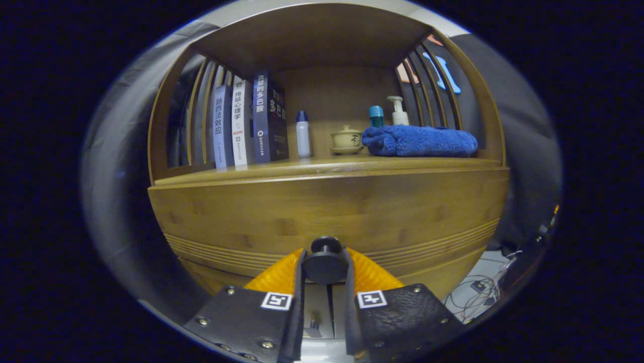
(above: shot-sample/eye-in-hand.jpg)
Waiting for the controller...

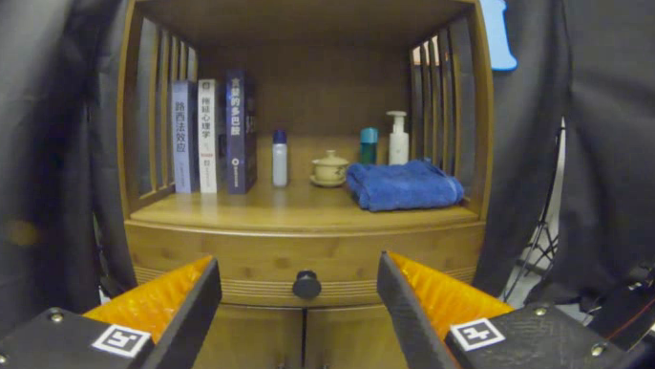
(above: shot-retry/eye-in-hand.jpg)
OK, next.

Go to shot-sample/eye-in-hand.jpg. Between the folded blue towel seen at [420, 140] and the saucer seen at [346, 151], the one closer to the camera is the folded blue towel.
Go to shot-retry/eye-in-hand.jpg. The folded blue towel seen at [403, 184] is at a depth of 19.3 inches.
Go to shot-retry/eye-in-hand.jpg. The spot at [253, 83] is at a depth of 25.8 inches.
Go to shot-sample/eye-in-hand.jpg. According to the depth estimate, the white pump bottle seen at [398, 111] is 14.4 inches from the camera.
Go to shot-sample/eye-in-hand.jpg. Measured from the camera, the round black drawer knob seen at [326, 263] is 4.6 inches away.
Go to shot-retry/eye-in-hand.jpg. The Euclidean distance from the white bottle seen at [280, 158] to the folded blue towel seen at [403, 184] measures 11.3 inches.
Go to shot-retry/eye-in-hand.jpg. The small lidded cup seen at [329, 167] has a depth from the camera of 25.7 inches.
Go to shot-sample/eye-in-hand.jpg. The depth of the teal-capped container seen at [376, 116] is 14.3 inches.
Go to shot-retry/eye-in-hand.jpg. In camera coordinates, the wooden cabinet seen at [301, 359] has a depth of 17.6 inches.
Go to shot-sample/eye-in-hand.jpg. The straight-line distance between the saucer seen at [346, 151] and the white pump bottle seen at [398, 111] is 7.9 inches.
